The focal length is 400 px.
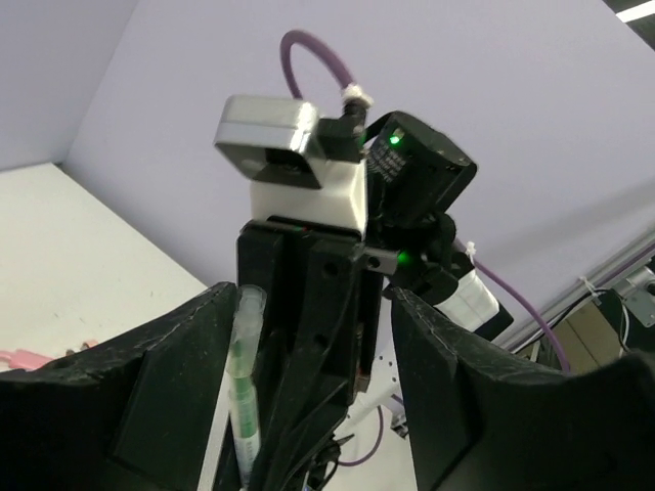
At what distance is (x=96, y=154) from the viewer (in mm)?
886

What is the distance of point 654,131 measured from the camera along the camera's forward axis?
26.21 inches

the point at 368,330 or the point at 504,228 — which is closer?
the point at 368,330

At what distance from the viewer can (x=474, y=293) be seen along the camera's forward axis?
0.427 meters

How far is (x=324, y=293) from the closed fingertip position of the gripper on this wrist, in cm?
3.1

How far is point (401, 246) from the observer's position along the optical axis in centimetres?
30.5

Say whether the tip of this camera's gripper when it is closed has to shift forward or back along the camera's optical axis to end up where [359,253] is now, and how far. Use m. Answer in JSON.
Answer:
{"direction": "forward", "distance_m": 0.031}

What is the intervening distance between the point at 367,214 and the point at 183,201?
72.3 centimetres

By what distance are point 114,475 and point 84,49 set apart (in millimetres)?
870

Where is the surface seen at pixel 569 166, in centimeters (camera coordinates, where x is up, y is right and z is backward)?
(14.8, 43.1, -70.9)

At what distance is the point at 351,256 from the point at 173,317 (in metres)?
0.087

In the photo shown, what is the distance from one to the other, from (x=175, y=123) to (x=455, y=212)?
23.44 inches

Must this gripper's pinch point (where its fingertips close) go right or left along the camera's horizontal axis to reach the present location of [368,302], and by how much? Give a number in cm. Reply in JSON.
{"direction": "right", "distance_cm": 2.8}

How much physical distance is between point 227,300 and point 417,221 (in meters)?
0.171

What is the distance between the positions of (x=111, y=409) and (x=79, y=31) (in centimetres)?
84.3

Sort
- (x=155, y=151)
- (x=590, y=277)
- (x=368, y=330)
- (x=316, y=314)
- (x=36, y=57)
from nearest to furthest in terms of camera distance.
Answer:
(x=316, y=314), (x=368, y=330), (x=36, y=57), (x=590, y=277), (x=155, y=151)

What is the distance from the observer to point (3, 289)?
599mm

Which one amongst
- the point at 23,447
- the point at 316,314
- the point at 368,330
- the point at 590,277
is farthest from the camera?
the point at 590,277

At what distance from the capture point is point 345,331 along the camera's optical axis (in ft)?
0.636

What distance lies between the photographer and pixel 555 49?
0.652 metres

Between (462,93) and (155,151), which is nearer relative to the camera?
(462,93)

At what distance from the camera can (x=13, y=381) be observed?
0.047 meters

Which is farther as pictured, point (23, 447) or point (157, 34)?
point (157, 34)

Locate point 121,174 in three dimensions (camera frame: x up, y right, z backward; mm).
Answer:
(167, -460, -891)

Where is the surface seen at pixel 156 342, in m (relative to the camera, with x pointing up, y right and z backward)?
(-0.021, -0.038, -0.089)

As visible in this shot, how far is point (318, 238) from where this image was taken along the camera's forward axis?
18.6 cm

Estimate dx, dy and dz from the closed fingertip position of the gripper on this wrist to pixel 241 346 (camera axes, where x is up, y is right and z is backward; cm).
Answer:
(-2.6, -3.2, -2.8)
